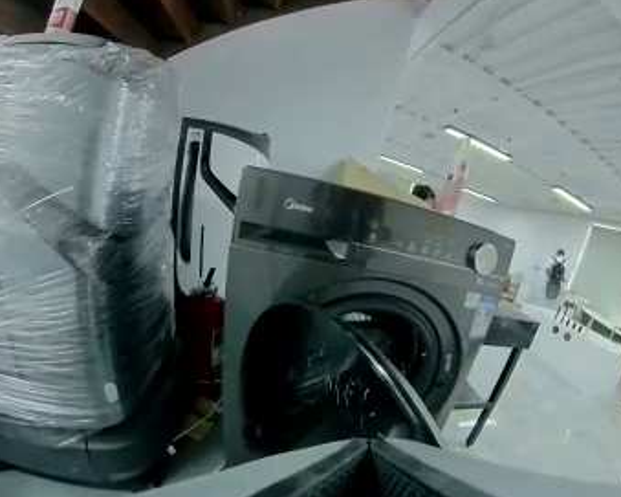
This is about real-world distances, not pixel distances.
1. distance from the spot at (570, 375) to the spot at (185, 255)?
Roughly 12.7 feet in a straight line.
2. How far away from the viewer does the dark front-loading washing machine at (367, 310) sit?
1.7 feet, roughly.
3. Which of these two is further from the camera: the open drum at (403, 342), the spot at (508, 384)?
The spot at (508, 384) is further away.
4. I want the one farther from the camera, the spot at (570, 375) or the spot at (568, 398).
It's the spot at (570, 375).
